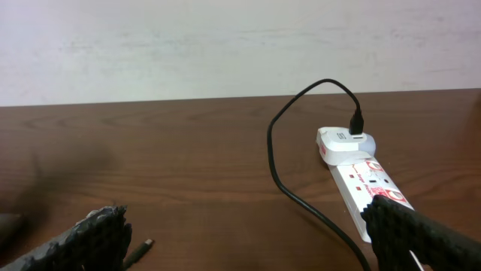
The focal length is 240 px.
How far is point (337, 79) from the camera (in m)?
0.574
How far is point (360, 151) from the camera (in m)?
0.314
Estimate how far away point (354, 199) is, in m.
0.274
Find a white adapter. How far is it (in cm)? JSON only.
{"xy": [363, 180], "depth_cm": 29.5}
